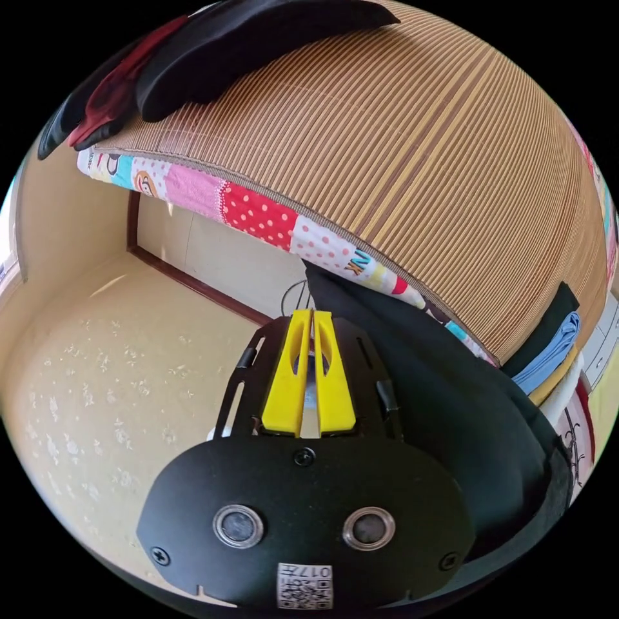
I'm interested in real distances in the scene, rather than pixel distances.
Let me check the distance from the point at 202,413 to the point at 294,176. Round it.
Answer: about 109 centimeters
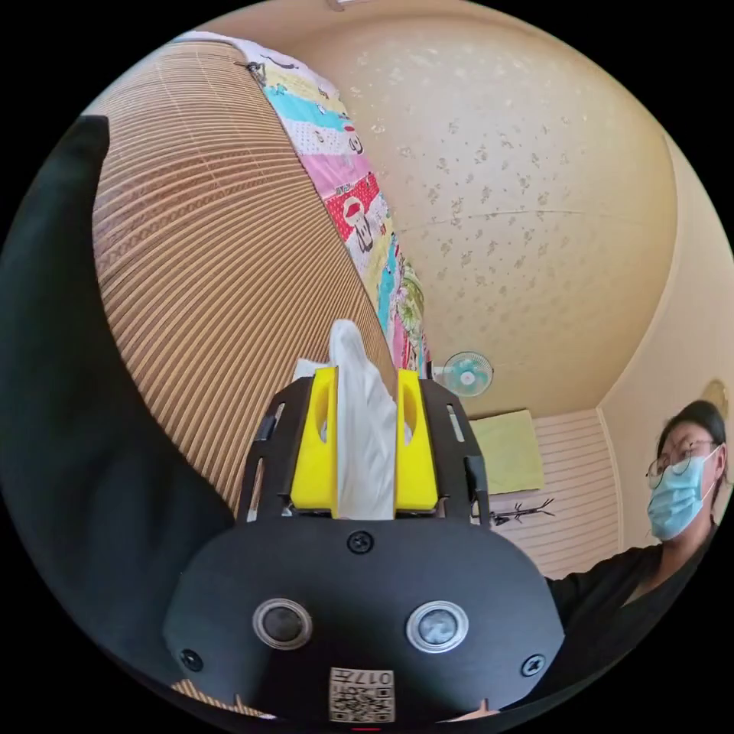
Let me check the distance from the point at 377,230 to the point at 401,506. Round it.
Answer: about 85 centimeters
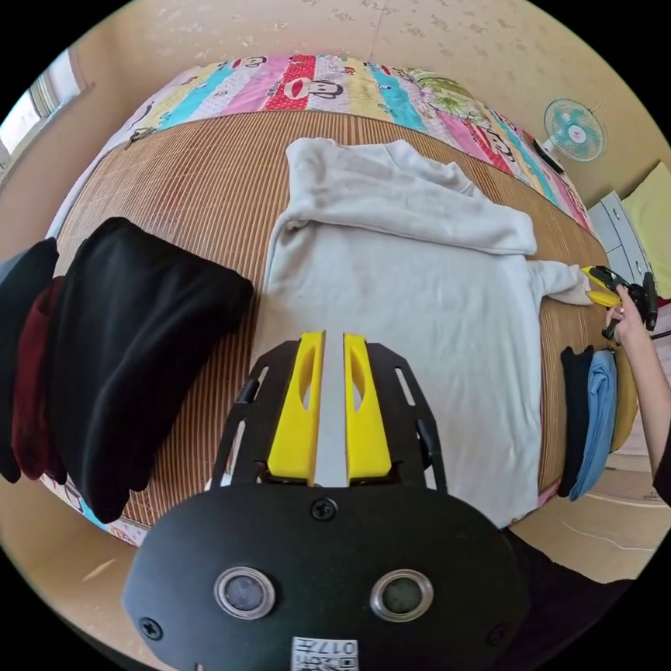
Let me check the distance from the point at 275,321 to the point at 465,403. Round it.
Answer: about 28 centimeters
